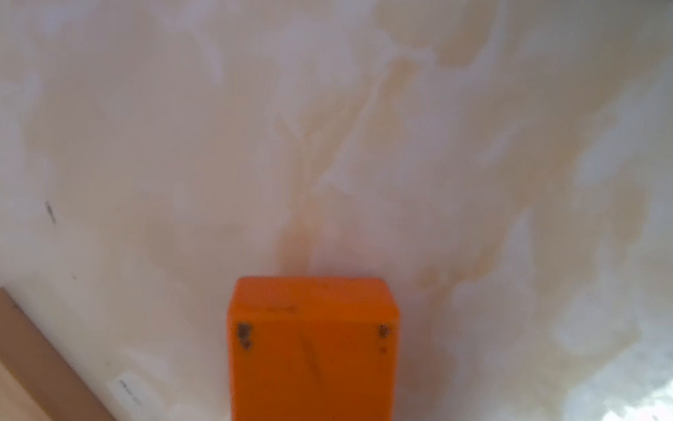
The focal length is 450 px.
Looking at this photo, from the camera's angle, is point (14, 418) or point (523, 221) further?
point (14, 418)

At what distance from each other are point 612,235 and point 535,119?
0.023 meters

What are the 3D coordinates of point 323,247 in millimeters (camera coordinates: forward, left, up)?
(92, 3, -7)

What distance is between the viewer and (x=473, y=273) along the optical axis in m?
0.087

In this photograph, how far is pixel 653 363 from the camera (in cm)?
8.3

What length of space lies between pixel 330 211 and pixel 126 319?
0.201ft

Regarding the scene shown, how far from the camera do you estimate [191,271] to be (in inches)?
3.98

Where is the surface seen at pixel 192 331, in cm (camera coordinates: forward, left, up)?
(10.5, 3.5, -2.8)

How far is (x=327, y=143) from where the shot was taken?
8.7cm

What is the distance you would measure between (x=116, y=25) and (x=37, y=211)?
0.049m

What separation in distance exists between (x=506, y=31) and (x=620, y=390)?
63mm

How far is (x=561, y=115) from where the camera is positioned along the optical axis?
7.8 centimetres

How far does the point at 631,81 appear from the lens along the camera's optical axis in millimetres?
75

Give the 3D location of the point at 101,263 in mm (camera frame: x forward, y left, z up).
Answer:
(107, 59, -13)

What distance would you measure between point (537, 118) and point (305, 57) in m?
0.041

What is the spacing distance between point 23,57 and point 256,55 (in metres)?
0.058

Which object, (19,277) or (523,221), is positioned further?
(19,277)

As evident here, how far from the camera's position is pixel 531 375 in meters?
0.089

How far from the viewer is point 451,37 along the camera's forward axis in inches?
3.10

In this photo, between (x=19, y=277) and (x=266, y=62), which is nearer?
(x=266, y=62)

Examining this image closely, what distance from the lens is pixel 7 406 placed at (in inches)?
4.28
